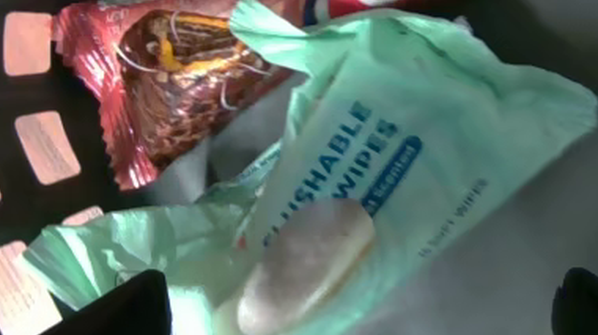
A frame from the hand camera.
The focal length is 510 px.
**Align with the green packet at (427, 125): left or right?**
right

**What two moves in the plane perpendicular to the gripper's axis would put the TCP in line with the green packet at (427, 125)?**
1.4 cm right / 2.7 cm up

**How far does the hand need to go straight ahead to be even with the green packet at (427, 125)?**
1.9 cm

